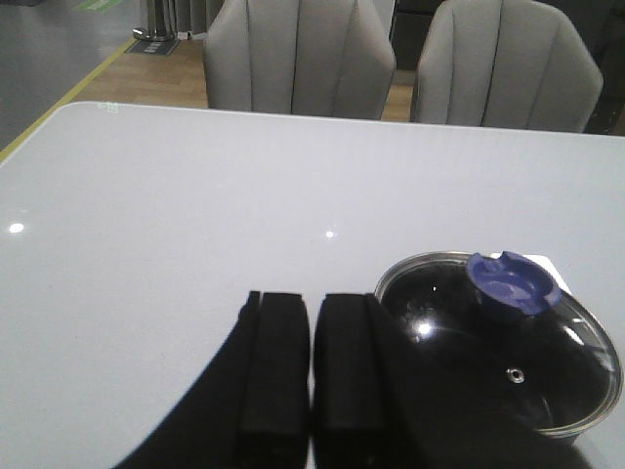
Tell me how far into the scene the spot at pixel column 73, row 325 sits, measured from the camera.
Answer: The depth is 43 cm.
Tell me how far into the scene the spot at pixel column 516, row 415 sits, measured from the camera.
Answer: The depth is 30 cm.
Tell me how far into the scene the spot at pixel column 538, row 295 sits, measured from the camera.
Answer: The depth is 32 cm.
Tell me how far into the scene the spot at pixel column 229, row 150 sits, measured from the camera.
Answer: The depth is 73 cm.
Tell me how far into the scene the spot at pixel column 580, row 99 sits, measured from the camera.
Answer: The depth is 121 cm.
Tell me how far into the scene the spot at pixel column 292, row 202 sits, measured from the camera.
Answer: The depth is 63 cm.
